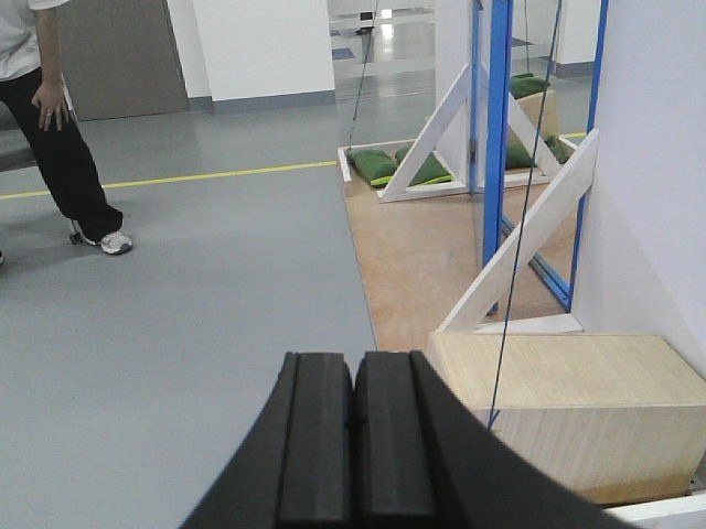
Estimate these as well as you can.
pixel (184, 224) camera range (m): 2.6
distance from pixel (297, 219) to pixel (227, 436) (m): 1.3
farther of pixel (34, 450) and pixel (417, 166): pixel (417, 166)
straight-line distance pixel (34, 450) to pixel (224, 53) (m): 3.6
